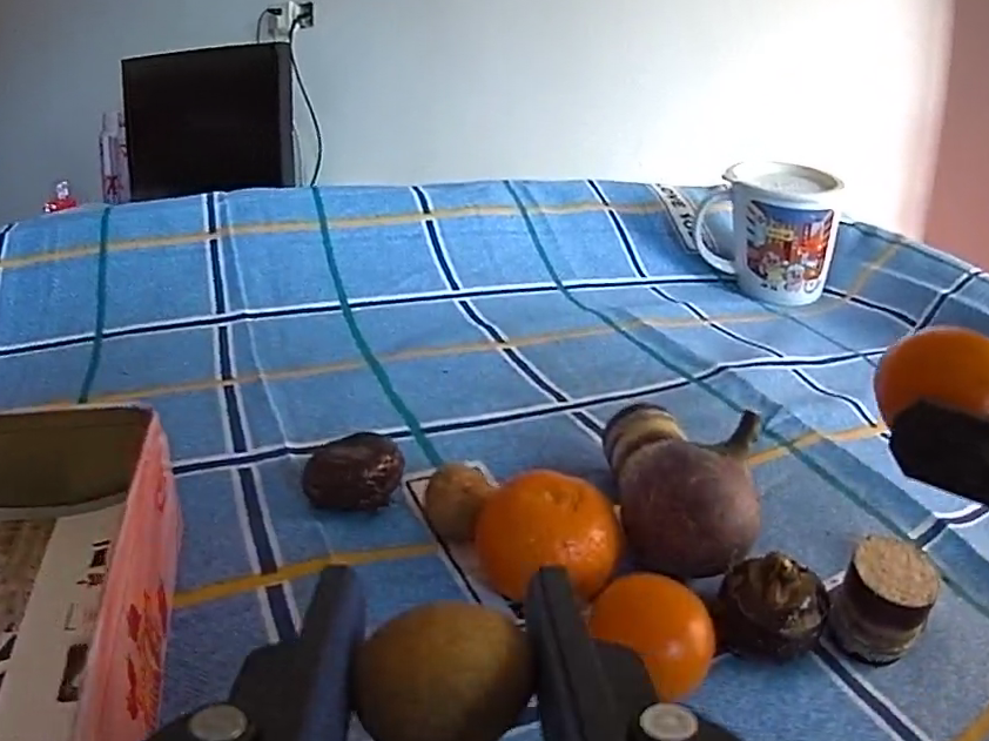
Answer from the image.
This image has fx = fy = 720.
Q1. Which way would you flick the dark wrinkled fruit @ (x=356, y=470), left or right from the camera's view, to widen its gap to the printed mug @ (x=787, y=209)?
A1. Left

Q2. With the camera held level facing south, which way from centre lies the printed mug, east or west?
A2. West

